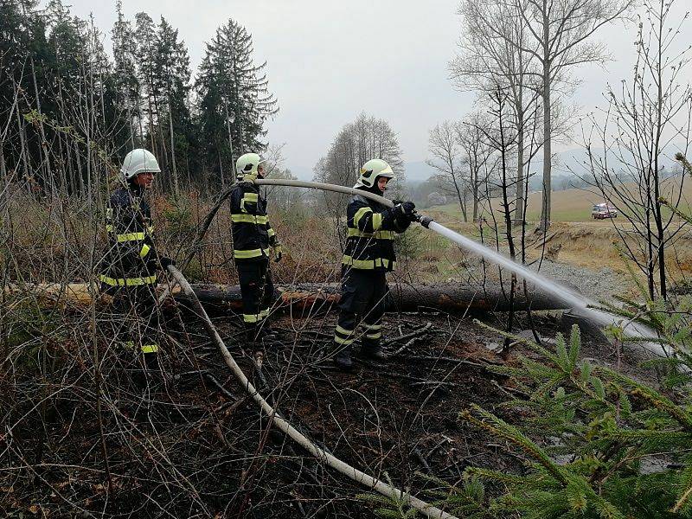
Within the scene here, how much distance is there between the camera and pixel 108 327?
320cm

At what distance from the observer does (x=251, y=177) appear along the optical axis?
5.01 m

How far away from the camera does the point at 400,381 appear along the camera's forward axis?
4.44 metres

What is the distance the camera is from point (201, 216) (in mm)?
9258

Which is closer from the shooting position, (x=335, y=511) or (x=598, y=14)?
(x=335, y=511)

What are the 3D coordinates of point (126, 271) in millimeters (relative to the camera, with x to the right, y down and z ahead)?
(-1993, 106, 4105)

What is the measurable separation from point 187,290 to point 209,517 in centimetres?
129

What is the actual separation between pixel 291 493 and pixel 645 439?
1958 millimetres

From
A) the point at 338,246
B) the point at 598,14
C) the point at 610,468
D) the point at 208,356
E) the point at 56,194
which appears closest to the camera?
the point at 610,468

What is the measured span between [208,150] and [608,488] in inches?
1190

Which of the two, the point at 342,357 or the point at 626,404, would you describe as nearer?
the point at 626,404

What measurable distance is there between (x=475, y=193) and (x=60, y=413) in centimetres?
448

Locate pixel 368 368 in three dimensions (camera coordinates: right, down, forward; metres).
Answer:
(0.24, 1.13, 4.68)

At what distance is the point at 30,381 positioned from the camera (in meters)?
2.63

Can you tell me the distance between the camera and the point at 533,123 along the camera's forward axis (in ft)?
13.9

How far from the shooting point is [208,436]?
313cm

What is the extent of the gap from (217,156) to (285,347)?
25.9m

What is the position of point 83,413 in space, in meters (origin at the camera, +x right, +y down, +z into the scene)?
(-1.68, 0.99, 2.89)

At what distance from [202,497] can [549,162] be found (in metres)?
21.6

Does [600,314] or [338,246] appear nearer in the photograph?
[600,314]

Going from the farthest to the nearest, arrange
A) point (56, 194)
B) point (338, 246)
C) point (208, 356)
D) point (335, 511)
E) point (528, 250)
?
point (528, 250), point (338, 246), point (208, 356), point (56, 194), point (335, 511)

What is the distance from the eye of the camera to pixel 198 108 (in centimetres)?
2955

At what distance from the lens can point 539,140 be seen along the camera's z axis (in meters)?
4.71
